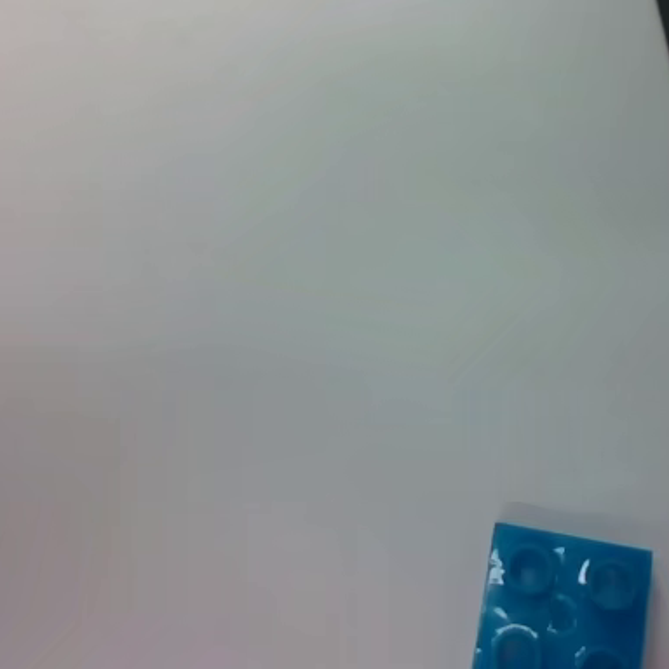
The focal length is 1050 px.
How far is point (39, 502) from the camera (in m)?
0.221
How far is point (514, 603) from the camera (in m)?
0.202
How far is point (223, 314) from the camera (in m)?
0.232
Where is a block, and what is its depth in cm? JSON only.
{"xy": [563, 607], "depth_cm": 20.1}
